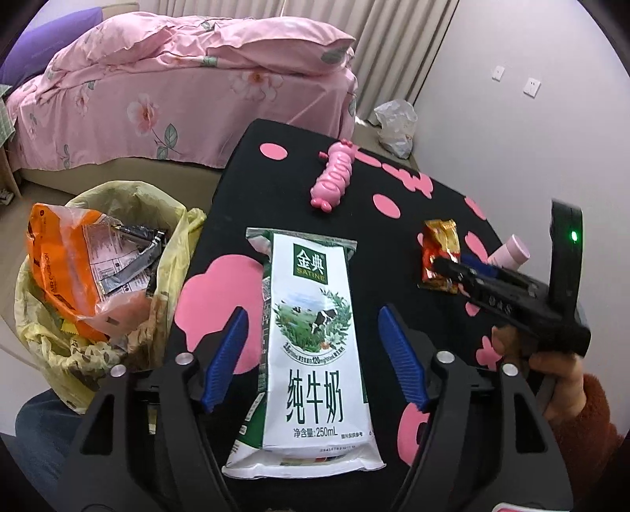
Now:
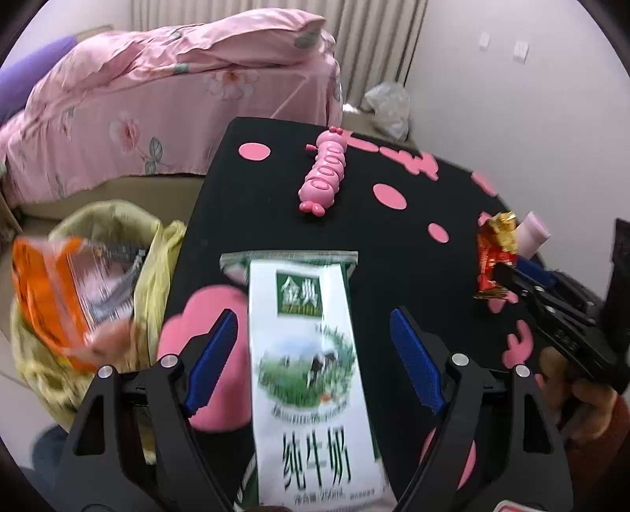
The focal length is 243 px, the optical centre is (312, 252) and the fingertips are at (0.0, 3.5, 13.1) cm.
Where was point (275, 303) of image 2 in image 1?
[292, 265]
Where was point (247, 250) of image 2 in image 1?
[268, 227]
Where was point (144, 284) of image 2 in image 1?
[167, 261]
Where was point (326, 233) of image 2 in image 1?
[331, 226]
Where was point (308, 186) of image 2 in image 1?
[319, 186]
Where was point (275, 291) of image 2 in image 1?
[292, 256]
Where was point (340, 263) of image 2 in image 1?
[343, 246]
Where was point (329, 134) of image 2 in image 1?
[340, 146]
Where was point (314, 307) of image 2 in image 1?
[321, 274]
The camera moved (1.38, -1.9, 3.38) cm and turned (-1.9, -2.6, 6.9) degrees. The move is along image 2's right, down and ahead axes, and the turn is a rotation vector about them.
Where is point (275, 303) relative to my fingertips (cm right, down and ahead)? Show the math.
In image 1: (292, 265)
Lens distortion: small
With the camera's turn undone = (292, 265) rotated by (1.9, 2.6, -6.9) degrees = (304, 259)
Shift in y = 259 - 303 = -44 px
Pixels from centre = 259 - 252 = 7 px
Depth = (focal length * move down - pixels from centre * move ahead) / shift = (243 * (-1.9) - 7 * 3.38) / (-44) = (-461.7 - 23.66) / (-44) = -485.36 / (-44) = 11.0 cm
Right of the camera = (x - centre x) * depth / focal length = (275 - 312) * 11.0 / 243 = -1.7 cm
Down from the camera = (y - centre y) * depth / focal length = (303 - 252) * 11.0 / 243 = 2.3 cm
Offset = (right, down, depth) - fingertips = (-1.7, 2.3, 11.0) - (0.0, 3.5, 13.1) = (-1.7, -1.2, -2.1) cm
Would the fingertips close on that exact spot? maybe
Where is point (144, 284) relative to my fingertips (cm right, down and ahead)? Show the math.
In image 1: (167, 261)
Lens distortion: too large to triangulate
Depth: about 14.3 cm
Right of the camera: about -12.1 cm
Down from the camera: about 2.4 cm
Offset = (right, down, depth) - fingertips = (-12.1, 2.4, 14.3) - (0.0, 3.5, 13.1) = (-12.1, -1.1, 1.2) cm
Would the fingertips close on that exact spot? no
